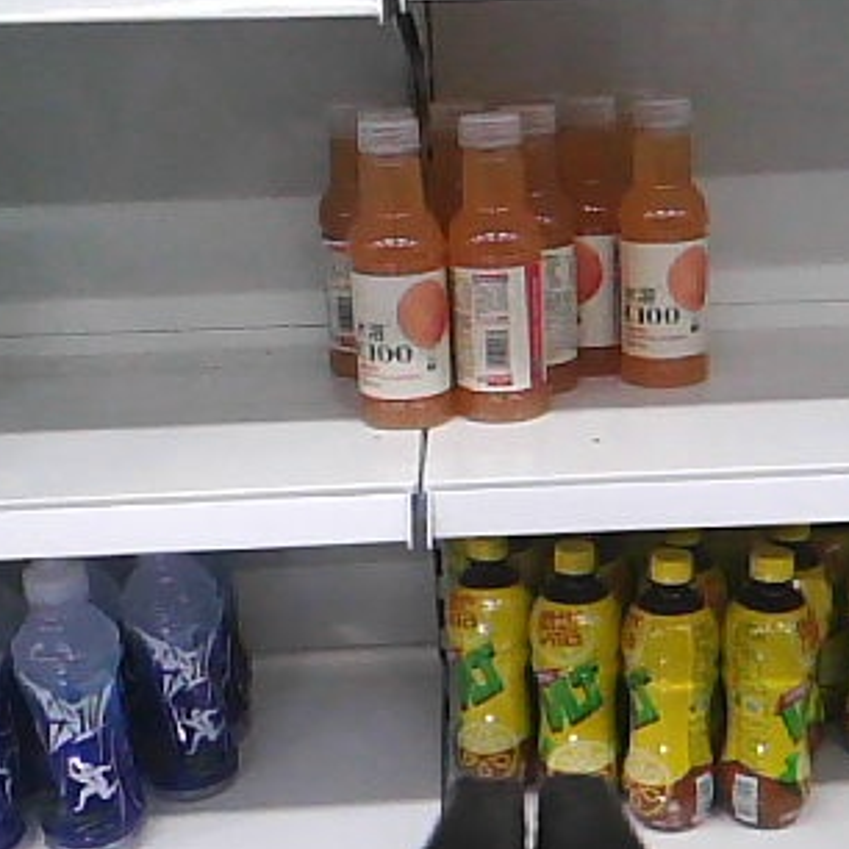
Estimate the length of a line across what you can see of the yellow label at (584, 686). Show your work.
Real span ≈ 5.4 cm
Endpoints: (539, 686), (614, 686)
Span in pixels = 614 - 539 = 75 px
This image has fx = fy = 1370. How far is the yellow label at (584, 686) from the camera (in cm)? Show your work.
Distance from the camera = focal length × real span / span in pixels = 1370 × 5.4 / 75 = 98.6 cm
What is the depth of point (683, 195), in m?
0.96
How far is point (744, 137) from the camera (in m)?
1.10
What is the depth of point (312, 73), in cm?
106.7
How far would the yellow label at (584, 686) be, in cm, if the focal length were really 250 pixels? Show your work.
Distance from the camera = focal length × real span / span in pixels = 250 × 5.4 / 75 = 18.0 cm
